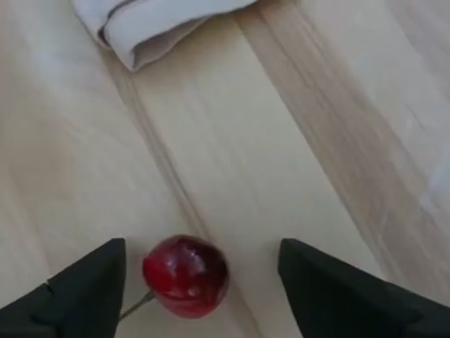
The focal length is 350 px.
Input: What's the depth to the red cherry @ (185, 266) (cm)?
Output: 10
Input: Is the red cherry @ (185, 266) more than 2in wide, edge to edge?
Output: nope
